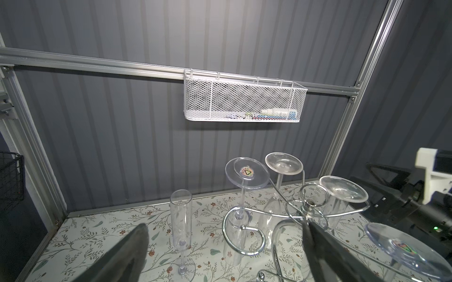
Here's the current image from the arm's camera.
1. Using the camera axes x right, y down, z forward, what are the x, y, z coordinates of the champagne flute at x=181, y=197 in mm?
(-96, 113, 341)
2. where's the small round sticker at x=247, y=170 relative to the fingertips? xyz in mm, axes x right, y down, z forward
(35, -6, 162)
